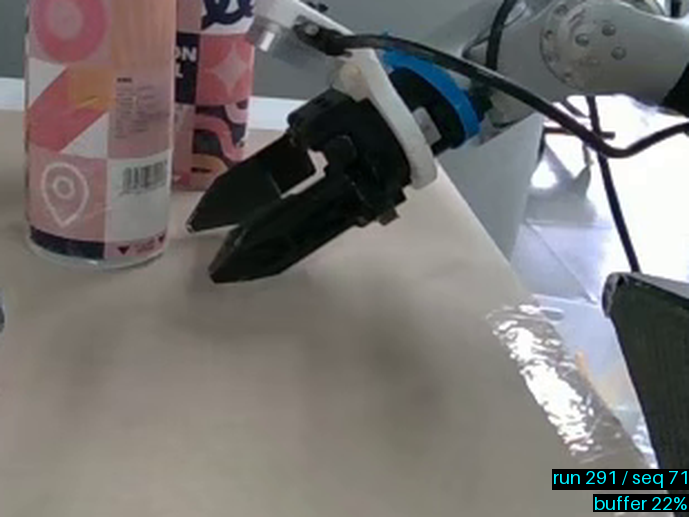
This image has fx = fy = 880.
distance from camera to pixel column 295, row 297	41cm
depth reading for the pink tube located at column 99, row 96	38cm
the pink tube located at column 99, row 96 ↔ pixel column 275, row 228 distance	10cm
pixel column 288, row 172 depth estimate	45cm
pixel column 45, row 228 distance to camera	40cm
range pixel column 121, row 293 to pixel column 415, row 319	13cm
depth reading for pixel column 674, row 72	40cm
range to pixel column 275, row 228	40cm
